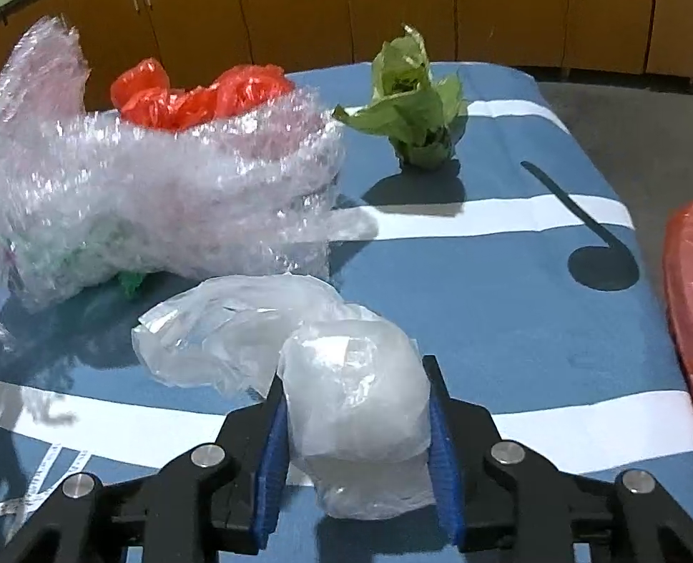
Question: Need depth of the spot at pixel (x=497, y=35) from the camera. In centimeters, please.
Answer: 135.0

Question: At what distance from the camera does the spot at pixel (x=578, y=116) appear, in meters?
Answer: 1.277

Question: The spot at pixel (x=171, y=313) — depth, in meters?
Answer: 0.133

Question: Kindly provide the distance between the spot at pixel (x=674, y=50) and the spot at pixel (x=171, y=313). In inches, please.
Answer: 78.1

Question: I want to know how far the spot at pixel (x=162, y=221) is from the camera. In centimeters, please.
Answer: 17.3

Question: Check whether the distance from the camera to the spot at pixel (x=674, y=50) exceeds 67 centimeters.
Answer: yes

